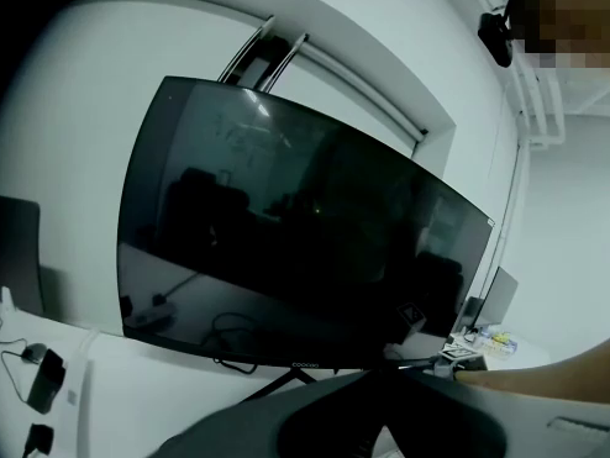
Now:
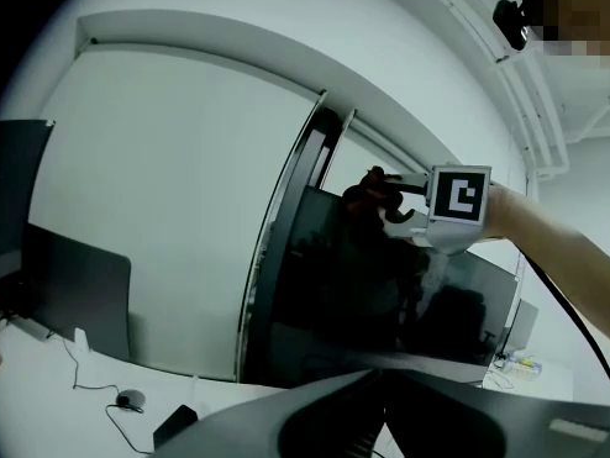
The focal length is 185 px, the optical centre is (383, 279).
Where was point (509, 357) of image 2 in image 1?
[481, 331]
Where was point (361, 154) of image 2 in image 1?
[310, 82]
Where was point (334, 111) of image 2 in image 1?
[283, 39]
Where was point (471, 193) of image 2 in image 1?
moved
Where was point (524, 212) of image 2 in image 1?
moved
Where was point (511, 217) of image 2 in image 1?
moved
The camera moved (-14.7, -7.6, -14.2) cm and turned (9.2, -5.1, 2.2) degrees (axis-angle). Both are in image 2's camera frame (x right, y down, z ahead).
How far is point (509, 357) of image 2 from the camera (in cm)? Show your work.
Same point in image 1: (481, 331)
Lens distortion: too large to triangulate
Depth ≈ 96.2 cm
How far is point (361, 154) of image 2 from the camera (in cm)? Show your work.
Same point in image 1: (310, 82)
Lens distortion: too large to triangulate
Depth ≈ 73.2 cm
